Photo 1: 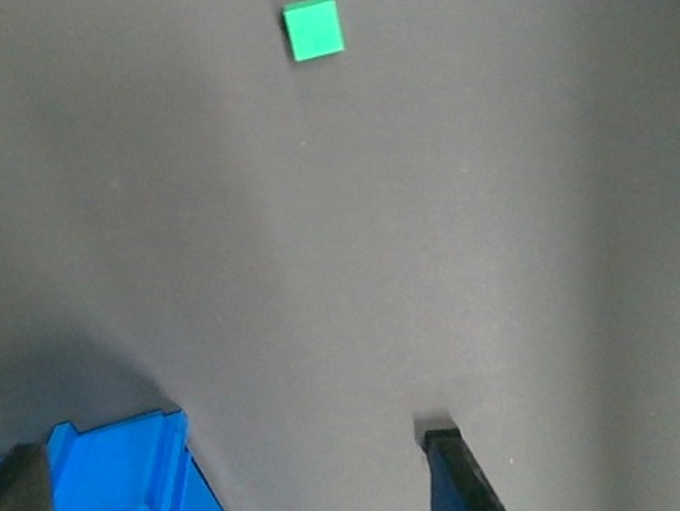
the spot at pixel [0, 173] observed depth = 516 mm
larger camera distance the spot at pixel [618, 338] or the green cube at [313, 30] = the spot at pixel [618, 338]
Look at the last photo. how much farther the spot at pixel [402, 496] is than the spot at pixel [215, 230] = 173 mm
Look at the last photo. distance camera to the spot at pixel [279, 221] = 559 mm
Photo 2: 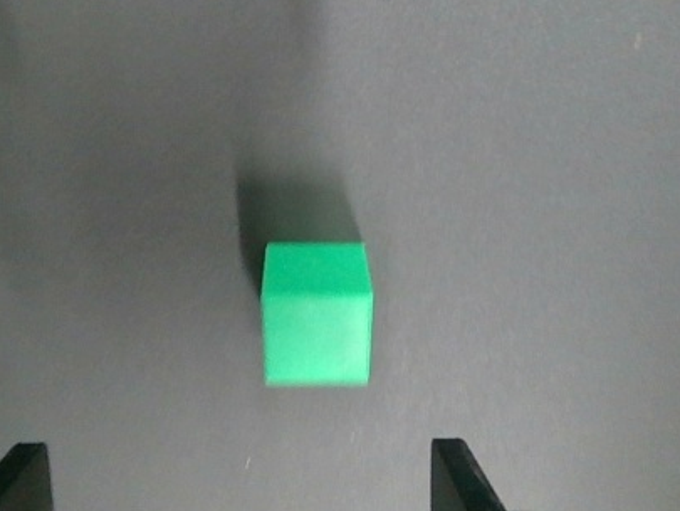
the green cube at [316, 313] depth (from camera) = 208 mm
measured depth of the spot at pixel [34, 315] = 240 mm
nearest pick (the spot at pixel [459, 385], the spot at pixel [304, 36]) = the spot at pixel [304, 36]
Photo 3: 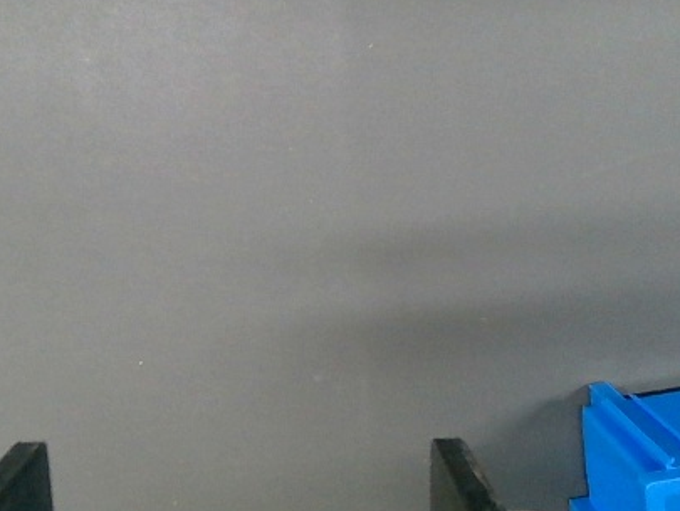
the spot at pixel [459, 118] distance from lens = 551 mm
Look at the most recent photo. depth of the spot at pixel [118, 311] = 565 mm
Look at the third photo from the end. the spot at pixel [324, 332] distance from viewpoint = 618 mm
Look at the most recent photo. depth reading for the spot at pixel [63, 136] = 529 mm
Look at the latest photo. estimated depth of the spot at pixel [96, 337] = 567 mm
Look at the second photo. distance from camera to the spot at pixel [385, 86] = 210 mm
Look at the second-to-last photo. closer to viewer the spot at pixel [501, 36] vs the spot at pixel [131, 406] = the spot at pixel [501, 36]
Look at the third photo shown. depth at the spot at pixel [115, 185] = 541 mm
